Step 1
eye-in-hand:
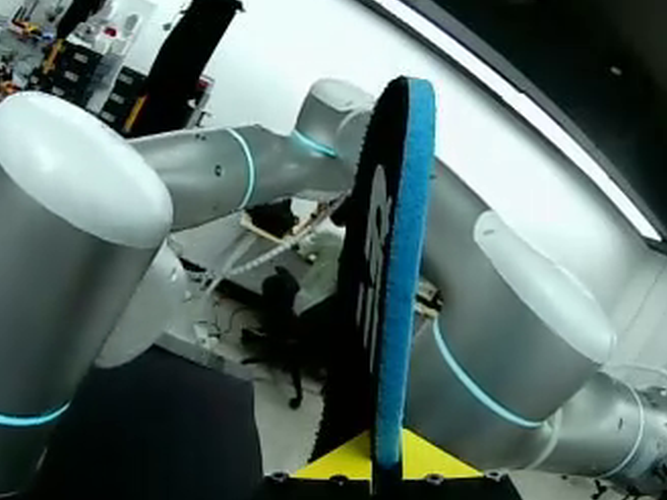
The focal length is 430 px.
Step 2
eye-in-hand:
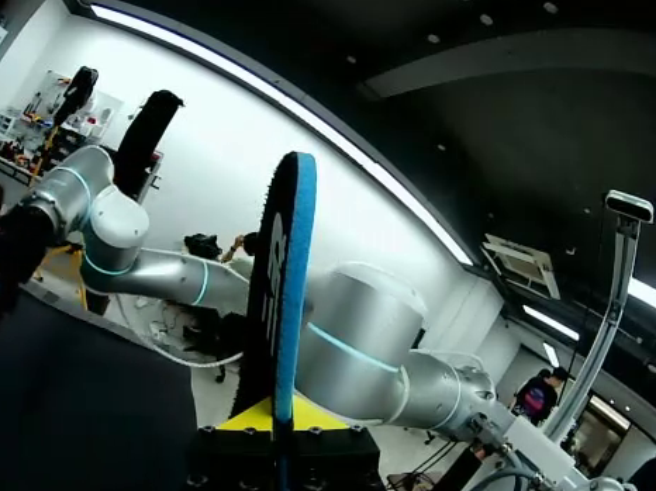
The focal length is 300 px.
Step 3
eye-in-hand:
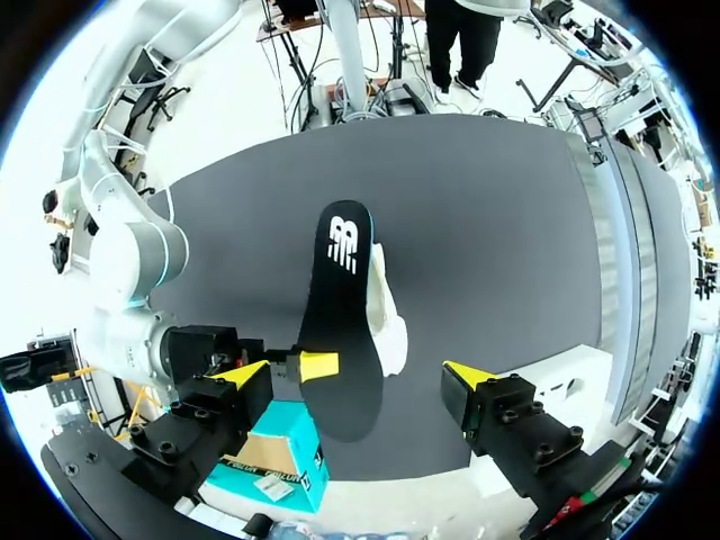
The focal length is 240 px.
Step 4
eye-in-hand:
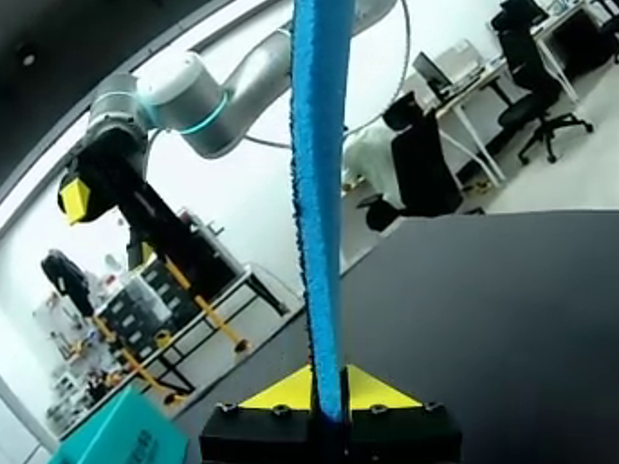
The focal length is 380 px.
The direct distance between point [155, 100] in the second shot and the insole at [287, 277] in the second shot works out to two hundred thirty-three centimetres.
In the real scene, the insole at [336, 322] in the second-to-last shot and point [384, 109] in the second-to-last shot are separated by one hundred eighteen centimetres, point to point.
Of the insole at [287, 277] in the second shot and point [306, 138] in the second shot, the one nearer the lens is the insole at [287, 277] in the second shot.
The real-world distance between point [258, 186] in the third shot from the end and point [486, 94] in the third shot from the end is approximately two hundred fifty-two centimetres.
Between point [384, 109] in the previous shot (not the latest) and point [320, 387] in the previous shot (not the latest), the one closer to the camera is point [320, 387] in the previous shot (not the latest).
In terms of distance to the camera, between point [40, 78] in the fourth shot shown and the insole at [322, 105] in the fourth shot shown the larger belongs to point [40, 78] in the fourth shot shown.
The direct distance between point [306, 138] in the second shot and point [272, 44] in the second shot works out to one hundred eighteen centimetres.
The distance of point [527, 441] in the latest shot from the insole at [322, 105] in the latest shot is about twenty-seven centimetres.
